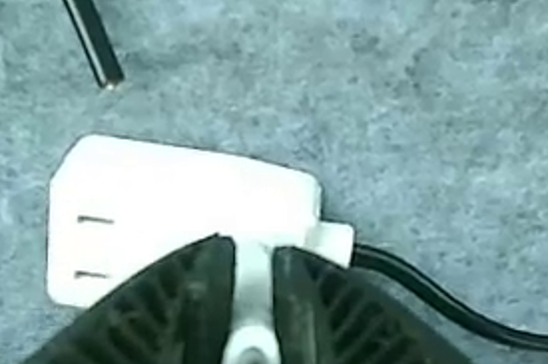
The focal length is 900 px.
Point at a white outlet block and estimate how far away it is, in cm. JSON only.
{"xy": [174, 193], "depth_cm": 15.8}
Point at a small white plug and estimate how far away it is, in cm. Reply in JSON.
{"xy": [248, 323], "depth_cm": 12.1}
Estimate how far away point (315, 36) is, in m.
0.166
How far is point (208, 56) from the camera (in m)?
0.169
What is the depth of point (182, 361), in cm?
10.6
